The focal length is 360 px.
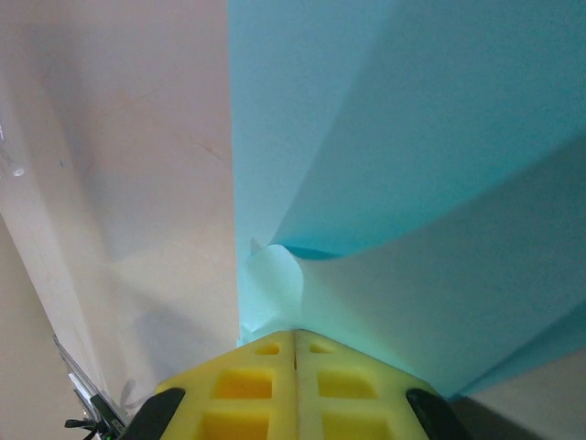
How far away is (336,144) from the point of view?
65mm

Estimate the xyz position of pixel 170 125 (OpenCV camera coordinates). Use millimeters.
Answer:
(-34, -27, 102)

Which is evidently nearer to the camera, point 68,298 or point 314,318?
point 314,318

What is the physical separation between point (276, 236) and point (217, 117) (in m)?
0.032

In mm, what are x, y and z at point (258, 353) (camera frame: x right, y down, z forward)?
(-7, 29, 78)

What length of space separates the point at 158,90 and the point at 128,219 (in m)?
0.071

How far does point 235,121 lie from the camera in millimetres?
82

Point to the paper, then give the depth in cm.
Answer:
(412,183), 5.7 cm

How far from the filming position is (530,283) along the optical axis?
0.164ft

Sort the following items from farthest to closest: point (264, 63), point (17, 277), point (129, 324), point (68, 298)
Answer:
point (17, 277), point (68, 298), point (129, 324), point (264, 63)

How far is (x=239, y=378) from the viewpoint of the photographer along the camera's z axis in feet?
0.237

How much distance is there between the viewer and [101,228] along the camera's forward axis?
0.187 metres

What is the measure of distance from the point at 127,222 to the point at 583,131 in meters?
0.155

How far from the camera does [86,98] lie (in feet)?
0.457

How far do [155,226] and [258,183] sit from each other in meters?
0.068

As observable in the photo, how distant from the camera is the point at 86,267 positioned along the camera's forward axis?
24.2 cm

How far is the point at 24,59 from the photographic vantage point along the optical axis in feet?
0.584

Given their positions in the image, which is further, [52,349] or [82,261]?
[52,349]
